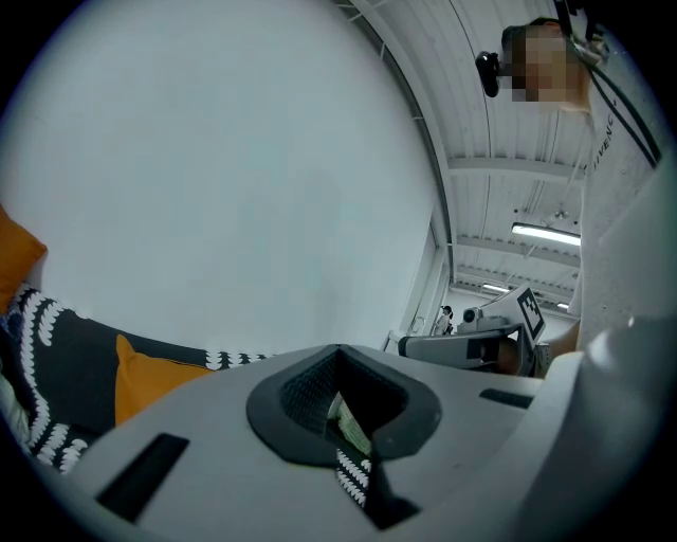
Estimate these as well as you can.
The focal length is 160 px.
What's the straight distance from point (220, 202) over to point (445, 232)?
(1) 313.0 centimetres (2) 500.8 centimetres
Answer:
1
How far does the camera sit from point (336, 308)?
(1) 76.1 centimetres (2) 129.9 centimetres
Answer:
1
Does the camera see point (202, 297) at a greater distance than point (420, 235)?
(1) No (2) Yes
Answer:
1
